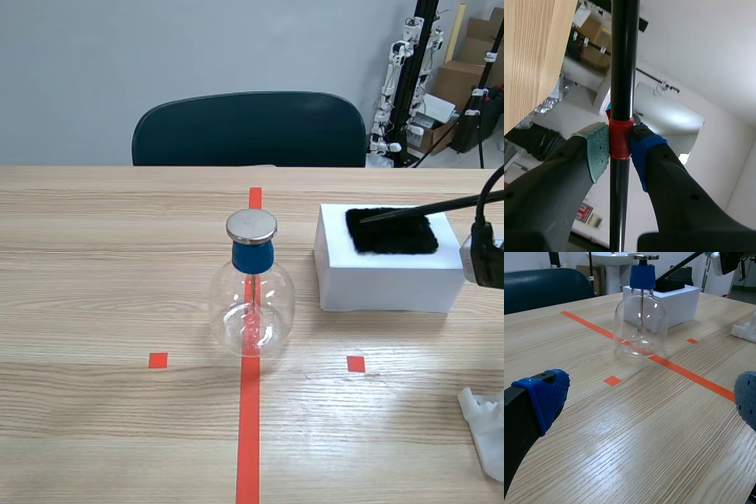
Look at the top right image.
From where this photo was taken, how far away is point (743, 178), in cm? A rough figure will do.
Depth: 242 centimeters.

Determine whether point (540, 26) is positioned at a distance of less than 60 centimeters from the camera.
yes

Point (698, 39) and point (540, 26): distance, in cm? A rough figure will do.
Just about 159 centimeters.

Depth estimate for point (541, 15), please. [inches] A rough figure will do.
Depth: 11 inches.

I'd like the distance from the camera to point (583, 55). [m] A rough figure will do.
Approximately 2.10 meters.

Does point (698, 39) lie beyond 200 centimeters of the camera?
no

